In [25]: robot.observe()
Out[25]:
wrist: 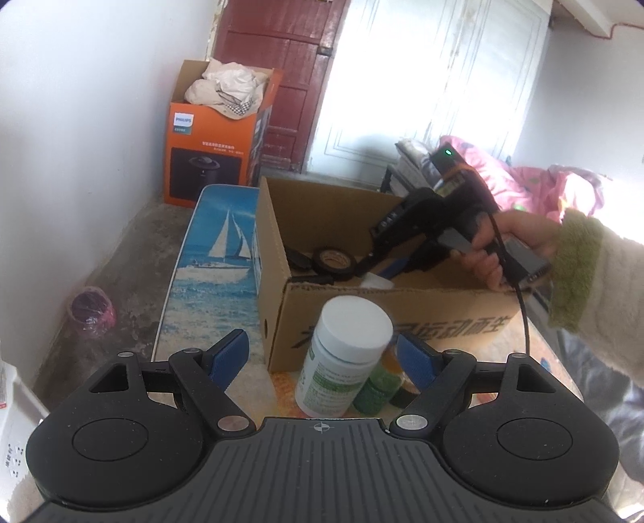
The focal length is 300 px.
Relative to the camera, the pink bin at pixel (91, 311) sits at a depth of 66.4 centimetres.
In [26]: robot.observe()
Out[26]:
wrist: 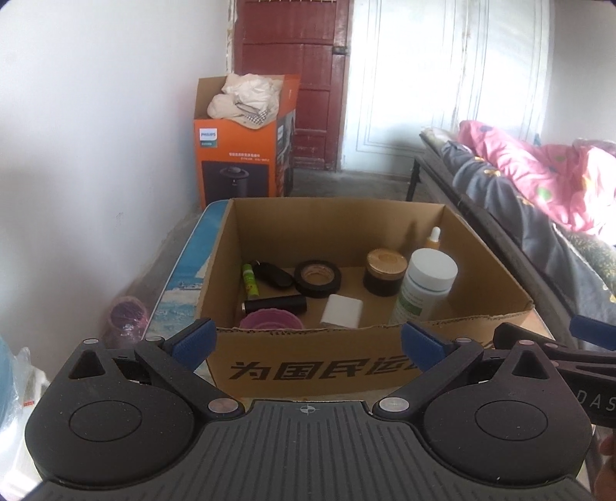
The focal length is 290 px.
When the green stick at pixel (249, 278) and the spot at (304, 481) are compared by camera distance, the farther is the green stick at pixel (249, 278).
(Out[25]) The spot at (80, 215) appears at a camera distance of 71.4 centimetres.
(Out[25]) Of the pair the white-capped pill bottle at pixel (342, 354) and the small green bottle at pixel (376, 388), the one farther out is the small green bottle.
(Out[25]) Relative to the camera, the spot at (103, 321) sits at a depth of 67.5 centimetres.
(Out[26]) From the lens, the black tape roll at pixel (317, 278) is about 38.6 centimetres away.
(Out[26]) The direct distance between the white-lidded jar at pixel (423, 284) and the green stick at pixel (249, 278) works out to 21.8 centimetres.
